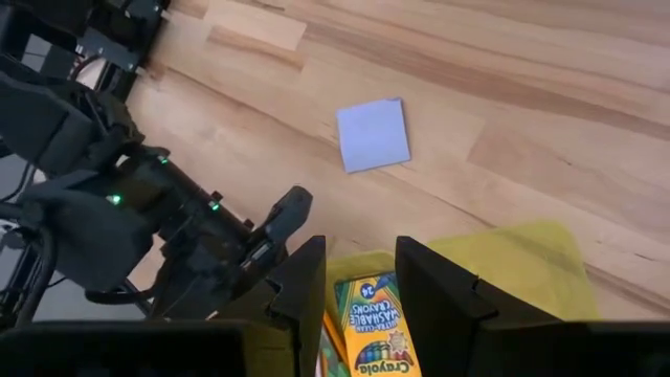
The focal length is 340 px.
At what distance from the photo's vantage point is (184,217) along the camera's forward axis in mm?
268

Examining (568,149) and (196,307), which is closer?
(196,307)

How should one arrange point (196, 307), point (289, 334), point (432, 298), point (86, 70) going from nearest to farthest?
point (289, 334) → point (432, 298) → point (196, 307) → point (86, 70)

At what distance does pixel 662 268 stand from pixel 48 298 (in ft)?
2.888

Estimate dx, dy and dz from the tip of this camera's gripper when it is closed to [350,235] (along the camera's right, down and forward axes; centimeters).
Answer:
(1.0, 3.1, 28.1)

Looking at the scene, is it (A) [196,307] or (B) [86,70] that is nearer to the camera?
(A) [196,307]

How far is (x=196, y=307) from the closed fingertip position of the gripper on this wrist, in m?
0.185

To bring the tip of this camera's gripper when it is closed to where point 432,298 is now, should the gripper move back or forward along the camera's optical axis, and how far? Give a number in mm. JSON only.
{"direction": "back", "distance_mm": 32}

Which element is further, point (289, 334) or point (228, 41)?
point (228, 41)

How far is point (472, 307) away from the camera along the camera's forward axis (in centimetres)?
6.3

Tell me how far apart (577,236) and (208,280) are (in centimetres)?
31.2

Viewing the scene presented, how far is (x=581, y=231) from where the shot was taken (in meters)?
0.298

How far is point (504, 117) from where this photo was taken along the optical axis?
33.9 centimetres

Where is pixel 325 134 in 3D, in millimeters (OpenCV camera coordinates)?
(-9, -71, 425)

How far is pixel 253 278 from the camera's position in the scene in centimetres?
27.6

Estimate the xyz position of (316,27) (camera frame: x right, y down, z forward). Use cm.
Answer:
(-2.1, -22.1, 45.6)

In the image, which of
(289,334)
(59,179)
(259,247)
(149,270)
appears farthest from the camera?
(149,270)

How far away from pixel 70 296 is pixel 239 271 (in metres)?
0.533

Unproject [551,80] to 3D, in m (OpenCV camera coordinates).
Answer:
(0.212, -0.108, 0.326)

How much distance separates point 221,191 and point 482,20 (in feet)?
1.271

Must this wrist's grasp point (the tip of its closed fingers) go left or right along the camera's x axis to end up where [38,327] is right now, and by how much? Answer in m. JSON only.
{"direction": "left", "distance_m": 0.041}

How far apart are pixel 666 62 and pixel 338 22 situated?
1.102 ft

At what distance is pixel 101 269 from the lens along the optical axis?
0.723ft

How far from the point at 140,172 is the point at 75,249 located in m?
0.067

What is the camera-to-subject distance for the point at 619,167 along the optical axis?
0.962 feet

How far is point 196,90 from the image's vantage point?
1.771ft

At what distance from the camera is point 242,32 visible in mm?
514
